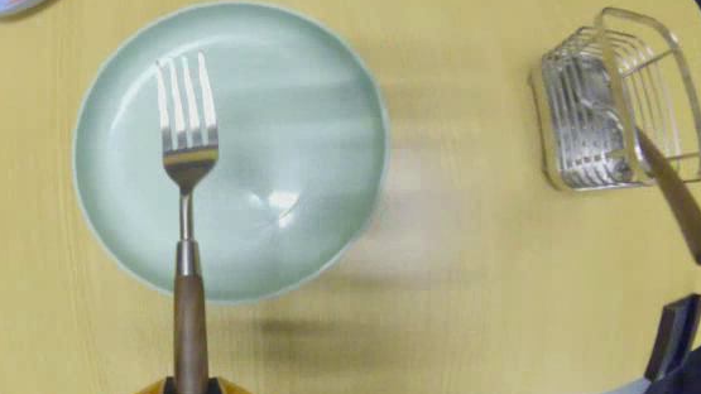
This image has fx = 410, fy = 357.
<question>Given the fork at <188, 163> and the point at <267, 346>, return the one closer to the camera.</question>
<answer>The fork at <188, 163></answer>
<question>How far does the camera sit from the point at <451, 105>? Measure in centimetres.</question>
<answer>26.2 cm</answer>
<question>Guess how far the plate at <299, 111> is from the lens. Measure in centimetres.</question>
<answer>25.1 cm</answer>
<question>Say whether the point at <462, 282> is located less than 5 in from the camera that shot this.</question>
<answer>Nope</answer>
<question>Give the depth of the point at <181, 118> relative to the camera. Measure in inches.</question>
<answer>6.6 in</answer>
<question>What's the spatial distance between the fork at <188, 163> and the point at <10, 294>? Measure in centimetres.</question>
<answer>23.8 cm</answer>
